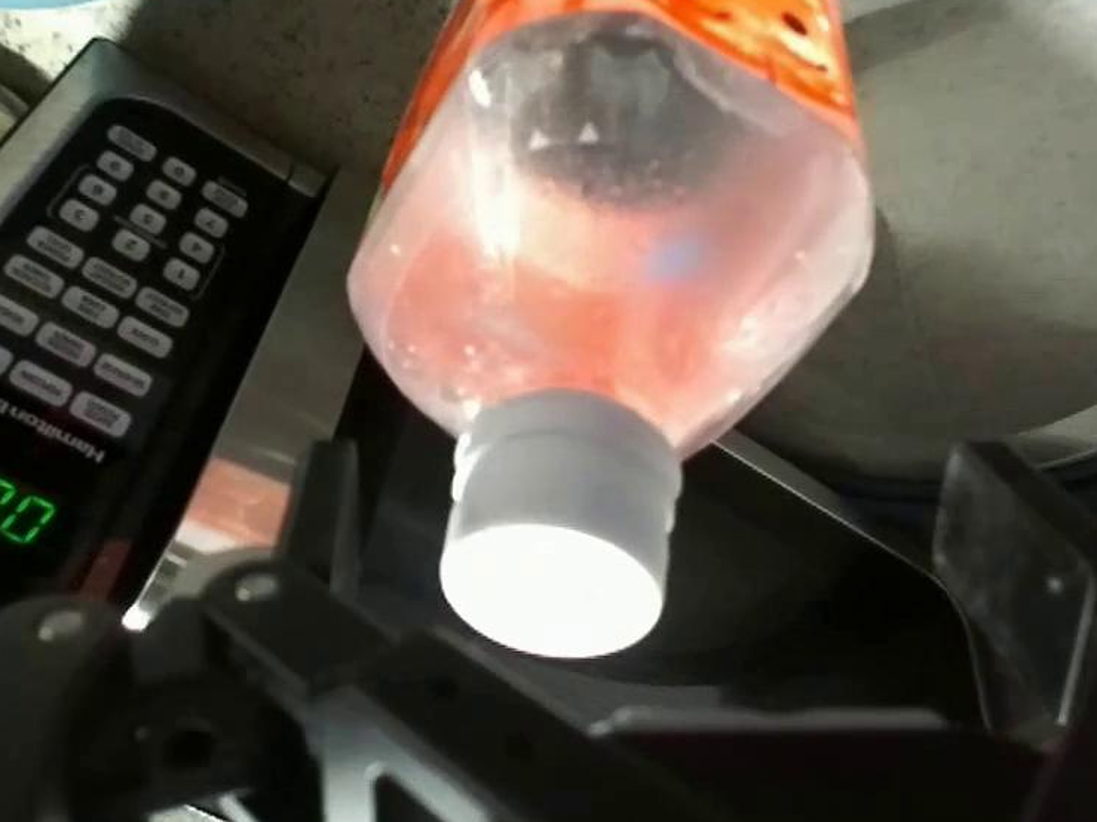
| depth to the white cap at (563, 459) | 0.150 m |
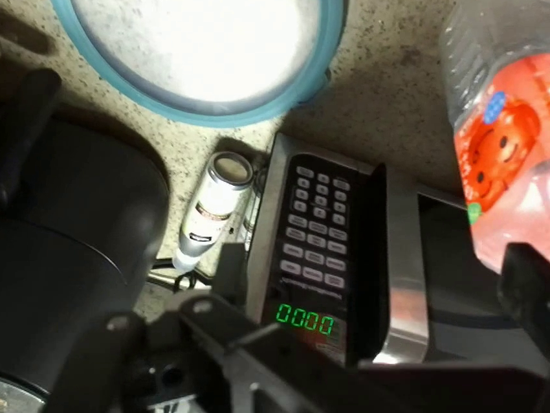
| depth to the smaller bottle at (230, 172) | 0.530 m |
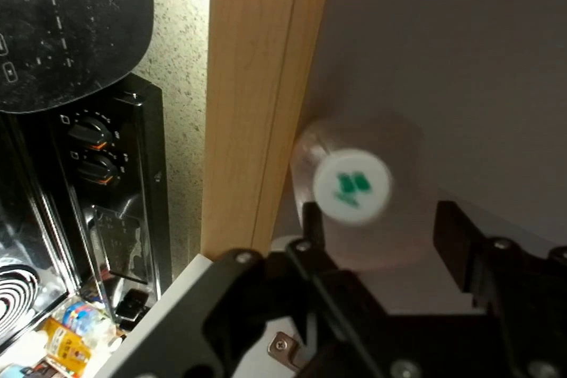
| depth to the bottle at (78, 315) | 1.147 m |
